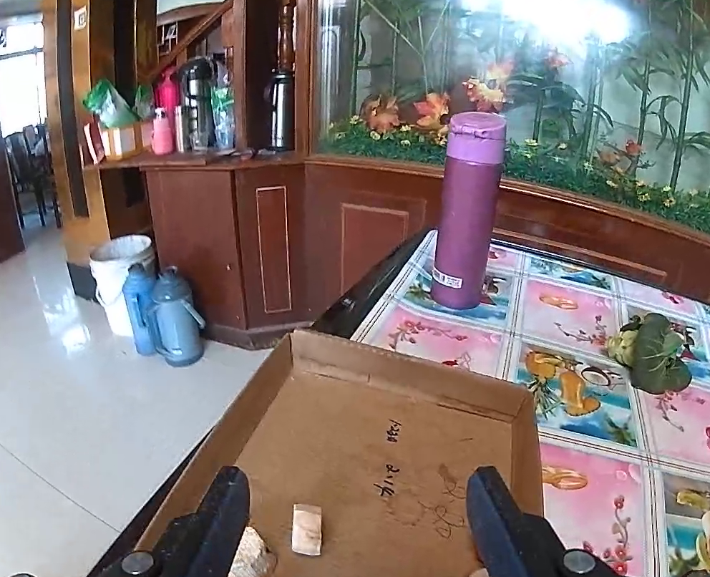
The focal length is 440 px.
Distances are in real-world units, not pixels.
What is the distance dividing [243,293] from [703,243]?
5.183 feet

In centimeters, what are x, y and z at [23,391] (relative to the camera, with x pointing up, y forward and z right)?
(-36.3, 141.3, -138.6)

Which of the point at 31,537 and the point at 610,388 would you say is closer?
the point at 610,388

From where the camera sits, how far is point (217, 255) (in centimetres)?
154.4

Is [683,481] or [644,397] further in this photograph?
[644,397]

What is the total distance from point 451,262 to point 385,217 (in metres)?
0.957

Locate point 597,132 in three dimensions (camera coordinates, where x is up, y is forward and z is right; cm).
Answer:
(51.0, 115.1, 73.2)

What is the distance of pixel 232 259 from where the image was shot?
1.523 meters

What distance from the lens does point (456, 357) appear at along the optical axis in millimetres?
422

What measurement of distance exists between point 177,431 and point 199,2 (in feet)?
16.833

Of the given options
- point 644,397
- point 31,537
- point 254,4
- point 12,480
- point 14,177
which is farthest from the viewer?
point 14,177

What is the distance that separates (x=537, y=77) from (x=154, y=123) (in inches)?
53.89

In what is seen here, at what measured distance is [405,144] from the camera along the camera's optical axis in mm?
1353

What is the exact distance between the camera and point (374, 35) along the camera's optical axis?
125.2cm

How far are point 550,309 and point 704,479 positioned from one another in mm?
288

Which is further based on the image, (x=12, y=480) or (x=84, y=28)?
(x=84, y=28)

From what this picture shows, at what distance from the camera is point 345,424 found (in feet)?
1.045

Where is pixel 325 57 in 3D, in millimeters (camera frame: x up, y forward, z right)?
(783, 1336, -99)

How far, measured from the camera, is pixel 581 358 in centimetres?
42.5

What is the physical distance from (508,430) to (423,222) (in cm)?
110.8

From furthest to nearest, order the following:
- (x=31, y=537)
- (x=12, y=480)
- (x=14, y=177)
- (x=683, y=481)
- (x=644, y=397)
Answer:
(x=14, y=177) > (x=12, y=480) > (x=31, y=537) > (x=644, y=397) > (x=683, y=481)

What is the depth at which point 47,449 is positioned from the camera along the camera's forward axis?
3.819ft

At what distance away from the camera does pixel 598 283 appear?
1.848 ft
